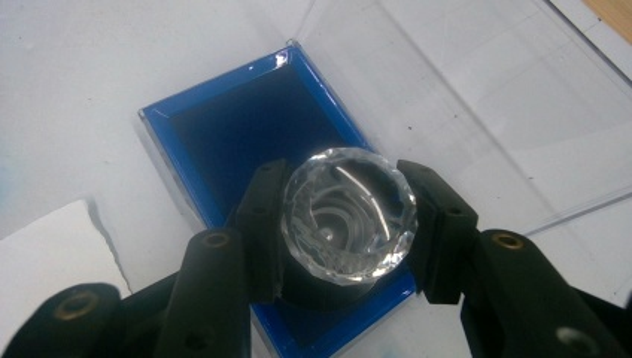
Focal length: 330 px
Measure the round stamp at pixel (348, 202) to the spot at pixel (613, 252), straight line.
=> 17.5 centimeters
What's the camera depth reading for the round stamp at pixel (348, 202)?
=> 8.9 centimeters
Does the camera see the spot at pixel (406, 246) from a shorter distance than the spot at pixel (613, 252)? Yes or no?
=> Yes
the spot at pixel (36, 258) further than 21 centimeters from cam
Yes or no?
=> No
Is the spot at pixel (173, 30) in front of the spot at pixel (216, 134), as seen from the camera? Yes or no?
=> No
